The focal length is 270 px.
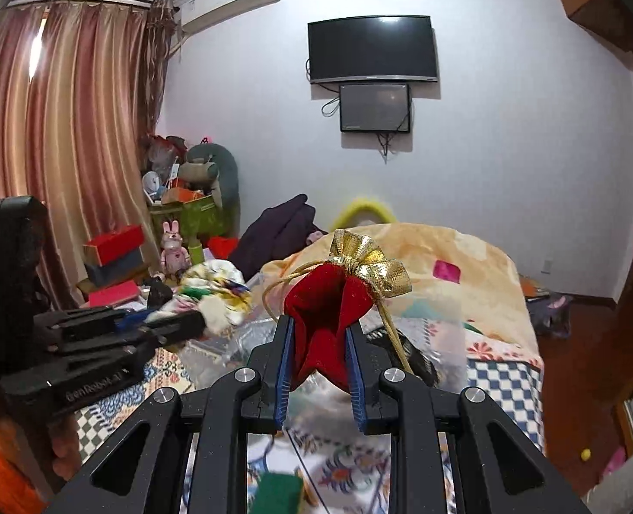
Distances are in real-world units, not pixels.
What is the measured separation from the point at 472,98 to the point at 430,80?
268 millimetres

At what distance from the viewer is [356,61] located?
3.886 feet

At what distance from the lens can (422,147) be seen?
133.6 centimetres

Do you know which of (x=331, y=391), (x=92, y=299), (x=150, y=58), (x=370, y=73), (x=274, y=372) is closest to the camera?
(x=274, y=372)

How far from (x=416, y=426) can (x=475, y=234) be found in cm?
165.6

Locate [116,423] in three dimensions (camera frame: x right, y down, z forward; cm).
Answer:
(-23.0, 19.0, 19.5)

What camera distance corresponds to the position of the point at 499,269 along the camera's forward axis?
67.5 cm

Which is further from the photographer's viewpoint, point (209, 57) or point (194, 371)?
point (209, 57)

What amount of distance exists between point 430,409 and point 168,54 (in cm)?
261.2

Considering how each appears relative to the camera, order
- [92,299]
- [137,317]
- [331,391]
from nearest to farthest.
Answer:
1. [137,317]
2. [331,391]
3. [92,299]

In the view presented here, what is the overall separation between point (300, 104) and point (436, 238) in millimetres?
1217

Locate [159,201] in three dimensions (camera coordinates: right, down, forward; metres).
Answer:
(-1.061, -0.381, 1.557)

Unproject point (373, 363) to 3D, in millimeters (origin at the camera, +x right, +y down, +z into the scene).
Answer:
(20, 37, 86)

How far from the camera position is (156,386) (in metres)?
0.258

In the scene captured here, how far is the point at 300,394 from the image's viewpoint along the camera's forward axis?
0.586 ft

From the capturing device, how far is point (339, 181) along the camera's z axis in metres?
1.583

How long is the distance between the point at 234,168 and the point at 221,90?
0.624 meters

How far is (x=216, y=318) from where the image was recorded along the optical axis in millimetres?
170

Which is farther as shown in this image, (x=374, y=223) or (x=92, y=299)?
(x=374, y=223)

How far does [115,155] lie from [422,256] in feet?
6.298

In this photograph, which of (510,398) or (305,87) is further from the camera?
(305,87)

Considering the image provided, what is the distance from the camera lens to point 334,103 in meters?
1.398

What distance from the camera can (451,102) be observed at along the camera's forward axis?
1.164 m
